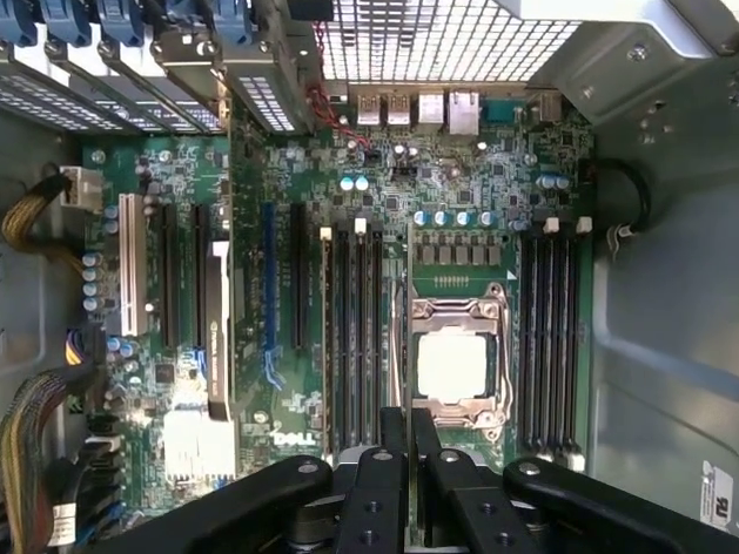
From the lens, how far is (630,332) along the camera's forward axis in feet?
0.846

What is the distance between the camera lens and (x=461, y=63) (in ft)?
0.747

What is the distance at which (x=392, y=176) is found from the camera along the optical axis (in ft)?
0.948

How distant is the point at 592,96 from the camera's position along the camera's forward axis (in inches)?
8.69

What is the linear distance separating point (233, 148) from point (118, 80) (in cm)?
5.5

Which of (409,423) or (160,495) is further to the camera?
(160,495)

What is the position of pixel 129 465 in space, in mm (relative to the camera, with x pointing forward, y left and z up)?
(296, 155, -122)

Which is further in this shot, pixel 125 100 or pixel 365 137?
pixel 365 137

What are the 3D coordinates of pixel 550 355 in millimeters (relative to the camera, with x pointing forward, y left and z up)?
(294, -116, -50)

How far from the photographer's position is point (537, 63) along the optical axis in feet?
0.746

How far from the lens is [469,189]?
29.0 centimetres

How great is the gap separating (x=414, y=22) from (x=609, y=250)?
181 millimetres

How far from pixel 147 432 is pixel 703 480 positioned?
0.997 ft

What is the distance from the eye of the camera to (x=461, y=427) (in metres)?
0.294

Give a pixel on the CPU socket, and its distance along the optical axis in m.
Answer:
(456, 360), 0.288 m

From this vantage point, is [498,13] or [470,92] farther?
[470,92]

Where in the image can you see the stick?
[408, 310]

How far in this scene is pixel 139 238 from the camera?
28.1cm

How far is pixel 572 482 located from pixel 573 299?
0.218 m
